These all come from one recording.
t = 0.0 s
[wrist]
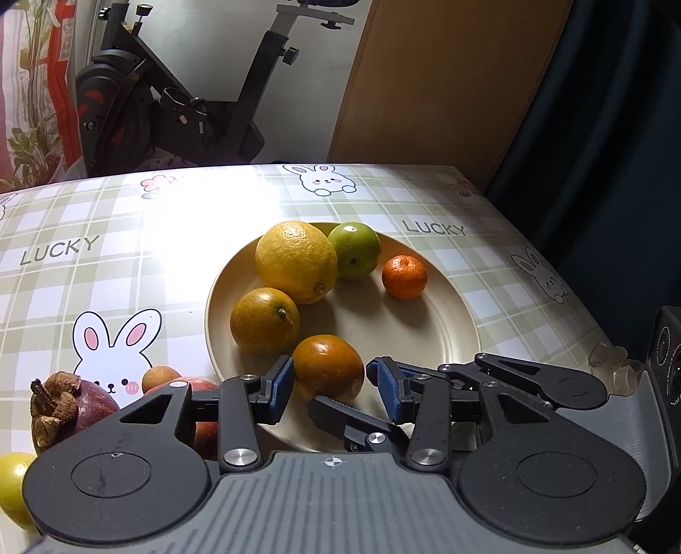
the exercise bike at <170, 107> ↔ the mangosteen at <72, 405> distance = 0.754 metres.
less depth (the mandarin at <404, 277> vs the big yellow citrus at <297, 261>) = The big yellow citrus.
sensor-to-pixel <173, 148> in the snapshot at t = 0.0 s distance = 0.900 metres.
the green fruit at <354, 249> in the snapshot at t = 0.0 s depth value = 0.238 metres.
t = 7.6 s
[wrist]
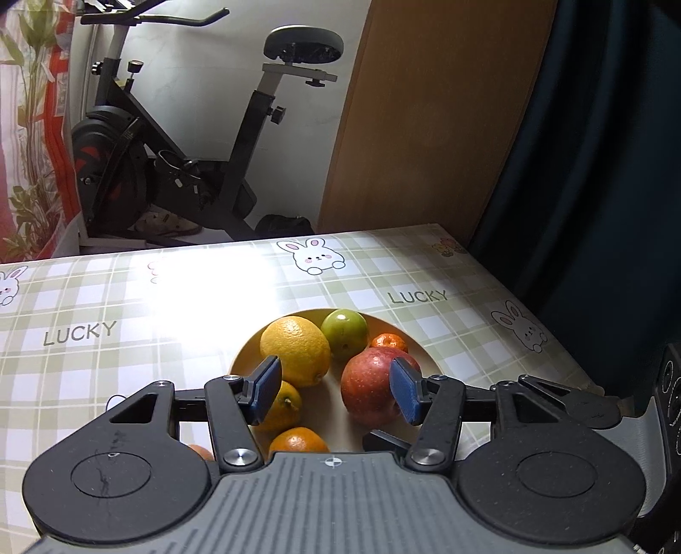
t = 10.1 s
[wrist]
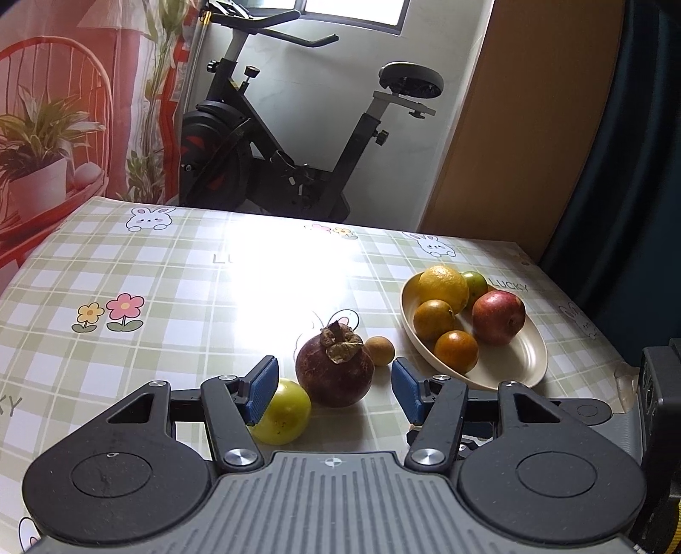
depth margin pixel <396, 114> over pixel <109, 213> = 0.771 metres.
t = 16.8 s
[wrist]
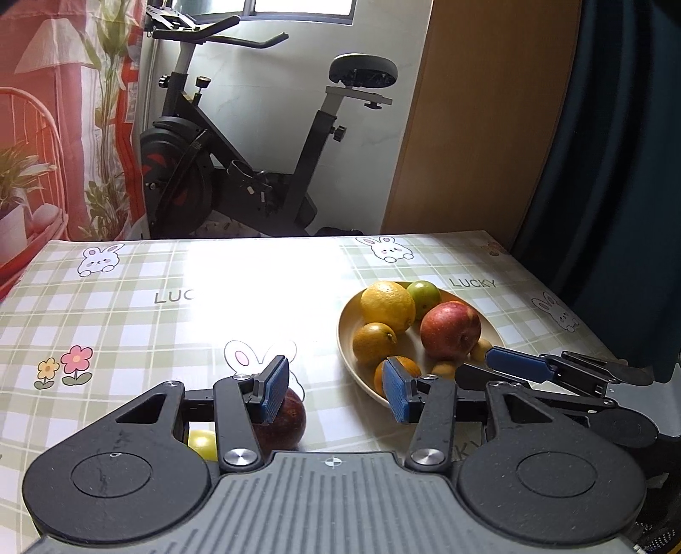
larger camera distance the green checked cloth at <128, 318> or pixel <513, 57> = Pixel <513, 57>.
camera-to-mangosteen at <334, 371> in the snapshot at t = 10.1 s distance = 0.215 metres.
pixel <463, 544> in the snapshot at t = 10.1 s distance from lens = 0.036 metres.
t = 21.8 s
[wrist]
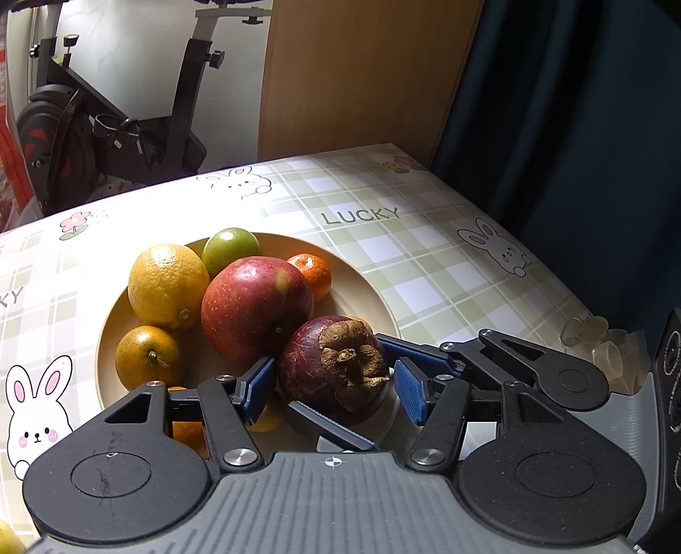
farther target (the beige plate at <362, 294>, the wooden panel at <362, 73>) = The wooden panel.
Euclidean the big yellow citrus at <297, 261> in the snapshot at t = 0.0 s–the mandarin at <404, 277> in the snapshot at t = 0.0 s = 0.091 metres.
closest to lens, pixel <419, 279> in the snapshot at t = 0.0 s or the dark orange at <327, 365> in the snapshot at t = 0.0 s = The dark orange at <327, 365> in the snapshot at t = 0.0 s.
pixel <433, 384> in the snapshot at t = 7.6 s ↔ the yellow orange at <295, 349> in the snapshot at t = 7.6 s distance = 0.148 metres.
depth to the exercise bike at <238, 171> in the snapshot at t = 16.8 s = 0.821 metres.
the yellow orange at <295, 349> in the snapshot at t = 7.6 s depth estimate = 0.238 metres.
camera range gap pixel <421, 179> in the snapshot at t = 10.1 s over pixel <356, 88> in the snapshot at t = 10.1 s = 0.211 metres.
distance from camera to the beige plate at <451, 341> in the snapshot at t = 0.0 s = 0.235 metres.
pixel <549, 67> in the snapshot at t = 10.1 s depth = 0.429 metres.
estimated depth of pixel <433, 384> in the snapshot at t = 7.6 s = 0.105 metres.
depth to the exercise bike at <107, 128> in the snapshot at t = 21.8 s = 0.536 metres.
